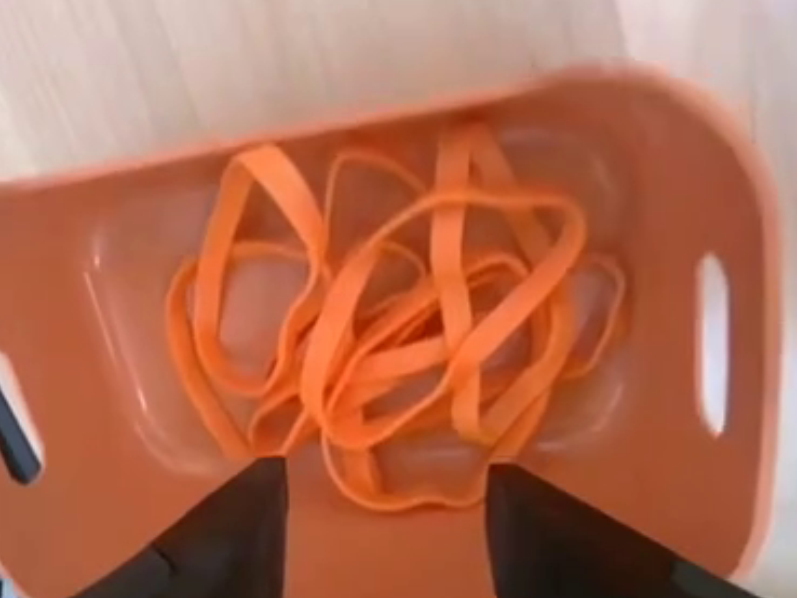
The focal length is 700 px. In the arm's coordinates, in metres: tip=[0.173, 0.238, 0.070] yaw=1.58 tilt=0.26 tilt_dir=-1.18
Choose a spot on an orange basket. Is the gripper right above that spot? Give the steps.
Orange basket: at (670, 344)
Where the gripper would land: (433, 345)
Error right in the picture ≈ 0.049 m
Error up in the picture ≈ 0.007 m
Picture right, in the arm's axes = (cos(yaw), sin(yaw)) = (cos(1.58), sin(1.58)) = (-0.009, 1.000)
Picture up, in the arm's axes = (-sin(yaw), cos(yaw)) = (-1.000, -0.009)
Move = error right × picture right + error up × picture up = 0.049 × (-0.009, 1.000) + 0.007 × (-1.000, -0.009) = (-0.007, 0.049) m
New position = tip + move = (0.173, 0.238) + (-0.007, 0.049) = (0.166, 0.287) m
Length of the move = √((-0.007)² + 0.049²) = 0.049 m
Lined up (within 0.02 m)? 0.049 ≥ 0.02, so no
